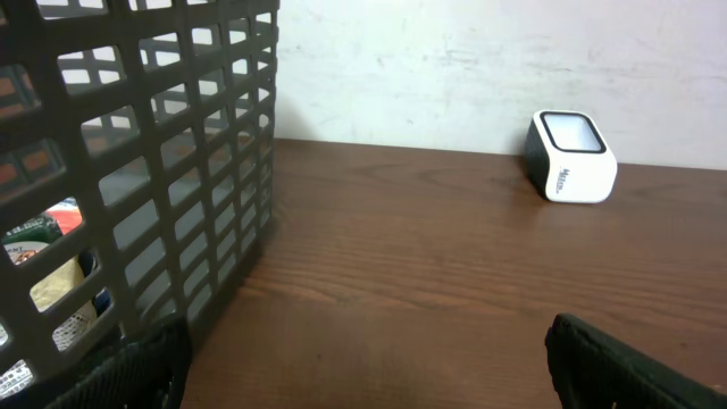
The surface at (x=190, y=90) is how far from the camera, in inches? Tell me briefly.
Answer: 7.2 inches.
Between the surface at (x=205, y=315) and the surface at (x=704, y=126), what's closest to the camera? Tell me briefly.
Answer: The surface at (x=205, y=315).
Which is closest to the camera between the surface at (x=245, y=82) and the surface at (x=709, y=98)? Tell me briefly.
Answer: The surface at (x=245, y=82) is closer.
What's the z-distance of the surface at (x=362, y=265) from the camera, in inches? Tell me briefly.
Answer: It's 14.3 inches away.
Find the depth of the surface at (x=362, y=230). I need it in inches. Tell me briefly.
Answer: I'd say 16.3 inches.
